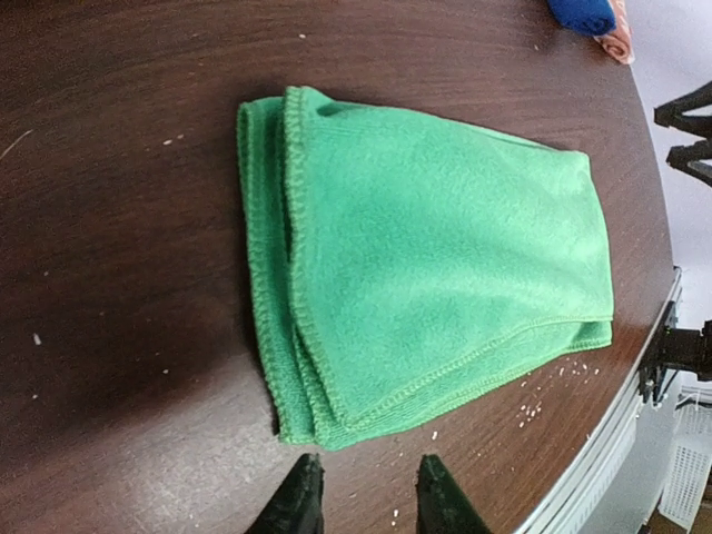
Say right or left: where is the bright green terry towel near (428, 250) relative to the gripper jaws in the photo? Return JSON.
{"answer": "right"}
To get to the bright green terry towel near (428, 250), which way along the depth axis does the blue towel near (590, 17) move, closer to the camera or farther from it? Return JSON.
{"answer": "closer"}
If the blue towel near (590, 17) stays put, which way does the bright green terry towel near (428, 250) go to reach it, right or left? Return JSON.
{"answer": "right"}
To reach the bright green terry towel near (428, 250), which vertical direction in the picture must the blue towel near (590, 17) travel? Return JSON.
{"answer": "down"}
